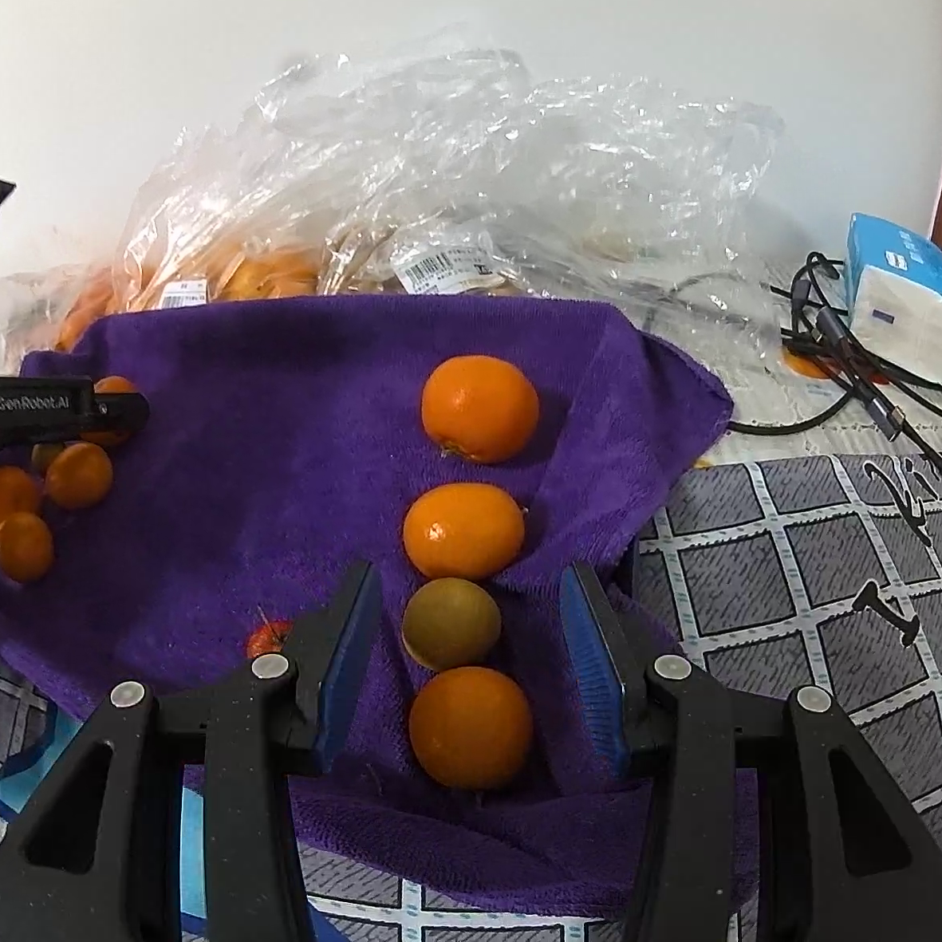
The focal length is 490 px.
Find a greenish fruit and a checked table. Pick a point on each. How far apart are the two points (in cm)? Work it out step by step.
Greenish fruit: pixel (451, 621), depth ≈ 12.3 cm
Checked table: pixel (860, 543), depth ≈ 13.8 cm
Difference across the image ≈ 15.0 cm
Depth difference = 13.8 − 12.3 = 1.5 cm
Total distance = √(difference across the image² + depth difference²) = √(15.0² + 1.5²) = 15.1 cm
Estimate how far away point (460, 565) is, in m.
0.137
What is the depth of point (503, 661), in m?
0.130
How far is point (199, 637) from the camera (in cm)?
14.3
